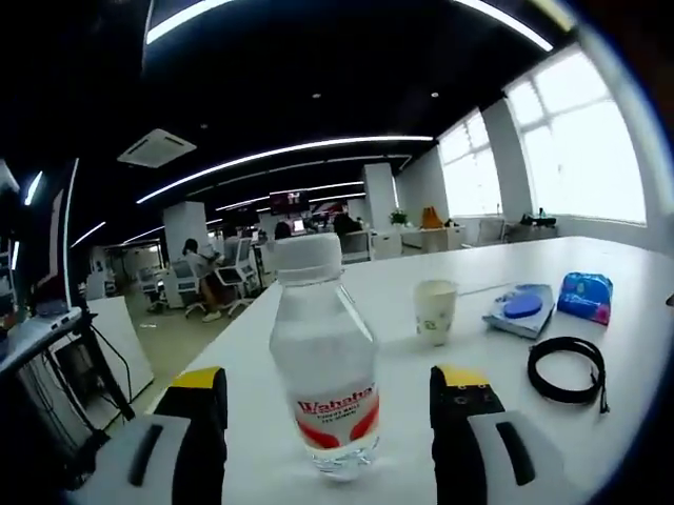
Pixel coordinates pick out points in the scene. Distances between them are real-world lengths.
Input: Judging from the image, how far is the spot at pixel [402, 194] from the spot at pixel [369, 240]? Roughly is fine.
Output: approximately 367 centimetres
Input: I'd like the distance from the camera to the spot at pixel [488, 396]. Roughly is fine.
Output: approximately 7 centimetres
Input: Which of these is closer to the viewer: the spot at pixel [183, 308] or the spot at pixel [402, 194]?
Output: the spot at pixel [183, 308]
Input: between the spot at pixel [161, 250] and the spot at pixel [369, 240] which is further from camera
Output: the spot at pixel [161, 250]
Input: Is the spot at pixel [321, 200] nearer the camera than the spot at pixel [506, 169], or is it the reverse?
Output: the spot at pixel [506, 169]
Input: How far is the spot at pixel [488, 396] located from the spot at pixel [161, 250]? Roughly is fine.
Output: approximately 610 centimetres
